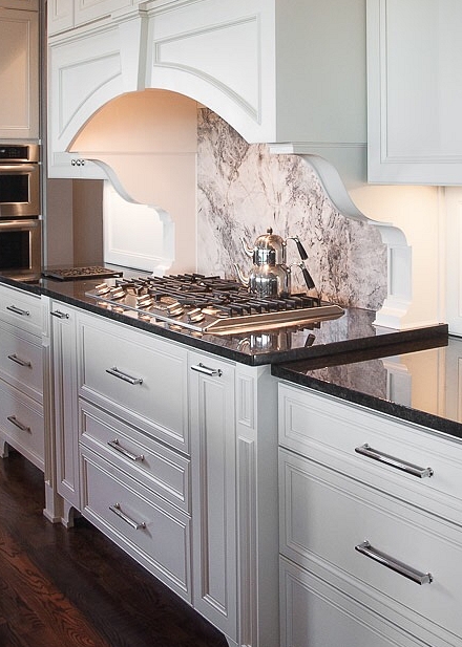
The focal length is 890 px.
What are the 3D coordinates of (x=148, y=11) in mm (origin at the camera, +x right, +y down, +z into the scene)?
(-251, -953, 2741)

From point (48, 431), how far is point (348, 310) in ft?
4.35

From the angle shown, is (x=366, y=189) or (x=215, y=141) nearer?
(x=366, y=189)

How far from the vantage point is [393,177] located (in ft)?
7.28

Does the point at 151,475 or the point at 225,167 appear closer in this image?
the point at 151,475

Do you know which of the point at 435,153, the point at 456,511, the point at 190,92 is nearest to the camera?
the point at 456,511

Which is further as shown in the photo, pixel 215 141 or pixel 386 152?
pixel 215 141

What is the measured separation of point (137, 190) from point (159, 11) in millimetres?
757

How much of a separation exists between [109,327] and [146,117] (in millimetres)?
925

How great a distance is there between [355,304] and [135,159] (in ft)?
3.50

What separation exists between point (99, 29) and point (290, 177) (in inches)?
32.8

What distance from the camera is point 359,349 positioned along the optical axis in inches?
89.4

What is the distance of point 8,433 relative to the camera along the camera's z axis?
391 cm

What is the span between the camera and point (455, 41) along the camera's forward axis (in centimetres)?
201

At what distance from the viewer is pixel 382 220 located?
7.74ft

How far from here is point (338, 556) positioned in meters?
1.97

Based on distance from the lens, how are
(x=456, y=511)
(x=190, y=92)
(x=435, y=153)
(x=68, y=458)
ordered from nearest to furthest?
(x=456, y=511), (x=435, y=153), (x=190, y=92), (x=68, y=458)

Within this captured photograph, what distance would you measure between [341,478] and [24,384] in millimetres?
2020

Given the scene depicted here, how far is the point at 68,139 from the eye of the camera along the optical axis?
3.29 meters

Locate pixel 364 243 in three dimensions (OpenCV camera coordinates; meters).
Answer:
(0.40, -0.24, 2.67)

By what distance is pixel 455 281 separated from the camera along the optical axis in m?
2.42

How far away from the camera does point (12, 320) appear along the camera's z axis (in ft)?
12.2

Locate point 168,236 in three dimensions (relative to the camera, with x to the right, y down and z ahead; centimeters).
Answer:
(-24, -33, 341)
